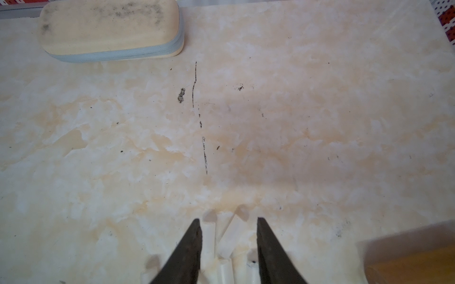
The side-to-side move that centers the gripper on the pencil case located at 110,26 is 0.143 m to the left.
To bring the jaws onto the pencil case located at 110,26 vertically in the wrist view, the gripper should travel 0.116 m up.
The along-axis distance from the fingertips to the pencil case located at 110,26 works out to 0.162 m.
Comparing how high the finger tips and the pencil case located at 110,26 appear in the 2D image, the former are lower.
